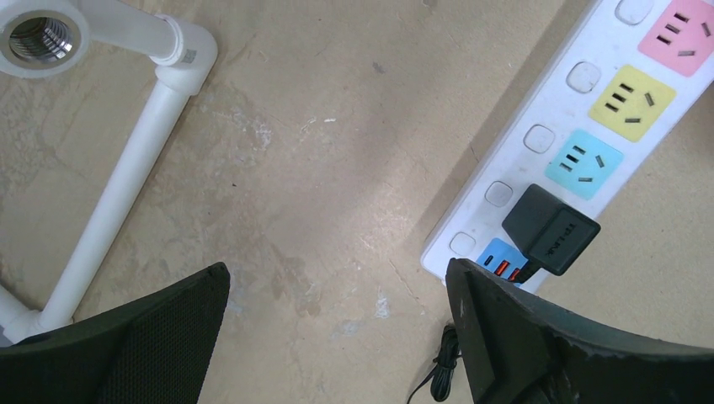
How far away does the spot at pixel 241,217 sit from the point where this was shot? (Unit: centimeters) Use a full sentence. The spot at pixel 241,217 is at a depth of 31.9 cm.
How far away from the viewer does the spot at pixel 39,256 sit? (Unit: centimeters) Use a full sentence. The range from the camera to the spot at pixel 39,256 is 38.6 cm.
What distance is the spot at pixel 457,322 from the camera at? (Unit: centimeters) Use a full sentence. The z-distance from the camera to the spot at pixel 457,322 is 13.4 cm.
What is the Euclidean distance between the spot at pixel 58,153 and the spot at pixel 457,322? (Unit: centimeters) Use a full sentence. A string stretched from the spot at pixel 58,153 to the spot at pixel 457,322 would measure 40.8 cm.
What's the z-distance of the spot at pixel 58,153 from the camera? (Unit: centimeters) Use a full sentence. The photo places the spot at pixel 58,153 at a depth of 35.0 cm.
